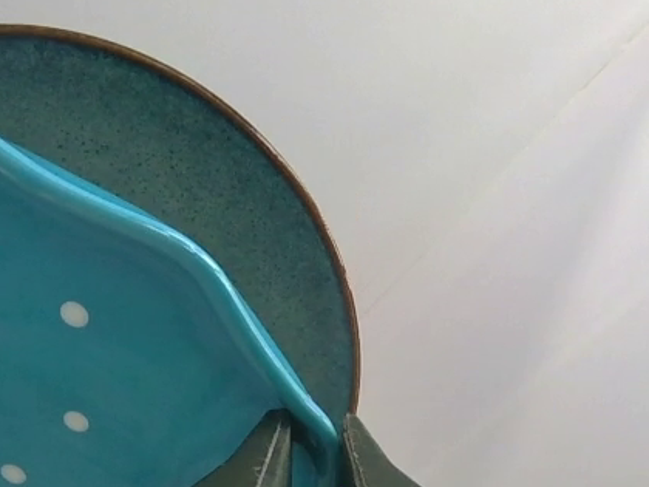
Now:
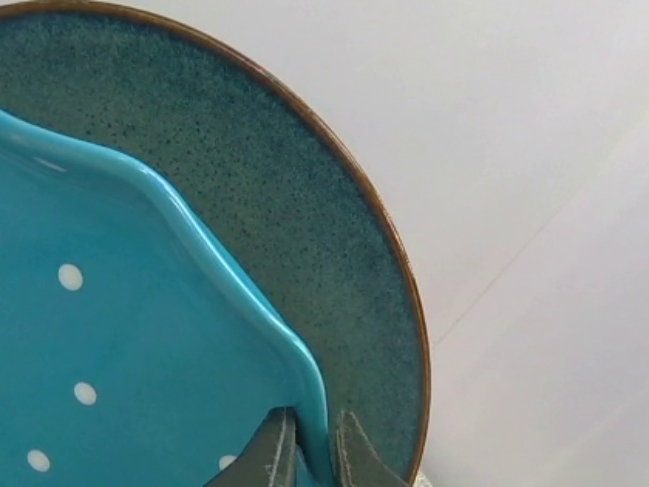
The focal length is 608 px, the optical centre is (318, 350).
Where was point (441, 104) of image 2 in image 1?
[330, 151]
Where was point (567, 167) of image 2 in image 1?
[428, 217]
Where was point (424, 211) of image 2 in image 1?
hidden
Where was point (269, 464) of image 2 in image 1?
on the gripper
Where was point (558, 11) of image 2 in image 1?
[431, 86]
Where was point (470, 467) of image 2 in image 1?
hidden
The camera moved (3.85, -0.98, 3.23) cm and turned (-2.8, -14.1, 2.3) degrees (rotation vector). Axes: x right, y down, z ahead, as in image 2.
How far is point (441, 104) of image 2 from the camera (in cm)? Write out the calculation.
Match in image 1: (330, 151)
Lens distortion: small
Corrected for the turn = (330, 151) rotated by (2.8, 14.1, -2.3) degrees = (476, 106)
Parallax in x = 476 - 441 = 35 px
Pixels from centre = 476 - 318 = 158 px
Depth = (focal length · move right - pixels from centre · move ahead) / parallax = (608 · 3.85 - 158 · 3.23) / 35 = (2340.8 - 510.34) / 35 = 1830.46 / 35 = 52.3 cm
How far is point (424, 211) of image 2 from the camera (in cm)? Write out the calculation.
Match in image 1: hidden, so can't triangulate
Depth ≈ 63.2 cm
